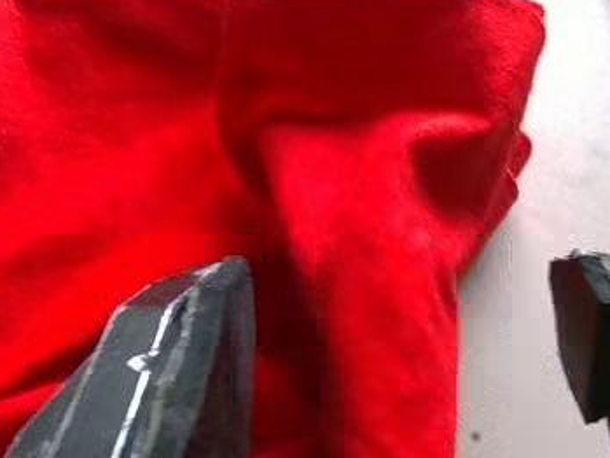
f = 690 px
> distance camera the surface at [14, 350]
It's about 4.9 in away.
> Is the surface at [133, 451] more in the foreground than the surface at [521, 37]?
yes
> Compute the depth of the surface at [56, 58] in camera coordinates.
6.0 in.
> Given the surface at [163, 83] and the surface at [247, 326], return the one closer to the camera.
Should be the surface at [247, 326].
